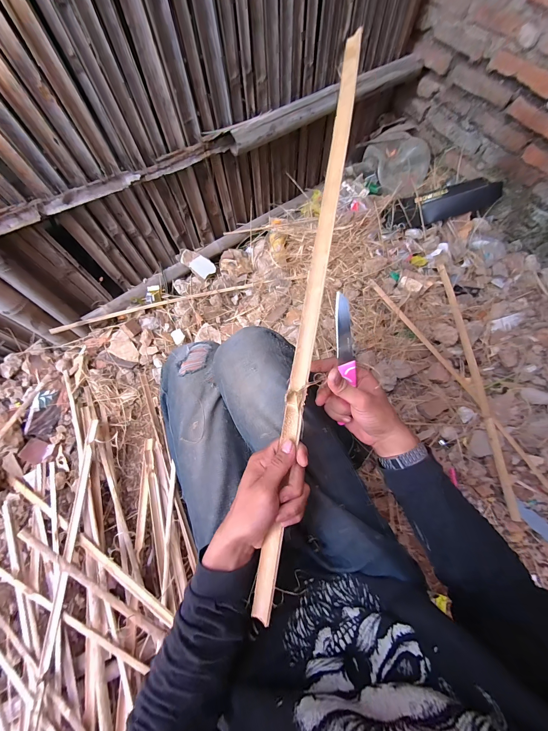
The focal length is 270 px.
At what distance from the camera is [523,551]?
0.681 metres

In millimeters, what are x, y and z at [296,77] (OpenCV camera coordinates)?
(63, -823, 773)

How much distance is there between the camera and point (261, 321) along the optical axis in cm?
92.6

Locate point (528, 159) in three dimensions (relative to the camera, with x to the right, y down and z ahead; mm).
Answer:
(829, -671, 879)

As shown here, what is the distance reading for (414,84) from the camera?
101.9 centimetres

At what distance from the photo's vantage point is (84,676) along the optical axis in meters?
0.610

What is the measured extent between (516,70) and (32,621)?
1.984 metres

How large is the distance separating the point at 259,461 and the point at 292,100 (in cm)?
103.8

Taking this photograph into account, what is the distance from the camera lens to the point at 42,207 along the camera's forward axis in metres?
0.620

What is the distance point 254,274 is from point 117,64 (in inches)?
22.86

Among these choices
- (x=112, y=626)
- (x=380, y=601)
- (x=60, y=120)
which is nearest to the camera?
(x=380, y=601)

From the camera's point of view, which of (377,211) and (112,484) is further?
(377,211)

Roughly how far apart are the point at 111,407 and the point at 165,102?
2.636 feet

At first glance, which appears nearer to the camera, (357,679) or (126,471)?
(357,679)

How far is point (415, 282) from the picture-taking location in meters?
0.895

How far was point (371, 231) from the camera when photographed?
973 mm

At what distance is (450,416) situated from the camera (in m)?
0.789

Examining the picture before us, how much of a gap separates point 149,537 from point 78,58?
1070 mm

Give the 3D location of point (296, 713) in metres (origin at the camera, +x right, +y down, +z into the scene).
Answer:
(0.021, 0.314, 0.244)

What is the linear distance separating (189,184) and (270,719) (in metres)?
1.047

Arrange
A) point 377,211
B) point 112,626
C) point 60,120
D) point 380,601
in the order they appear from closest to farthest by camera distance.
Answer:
point 380,601 → point 60,120 → point 112,626 → point 377,211

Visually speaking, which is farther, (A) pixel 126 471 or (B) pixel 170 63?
(A) pixel 126 471

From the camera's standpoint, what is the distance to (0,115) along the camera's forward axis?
0.502 metres
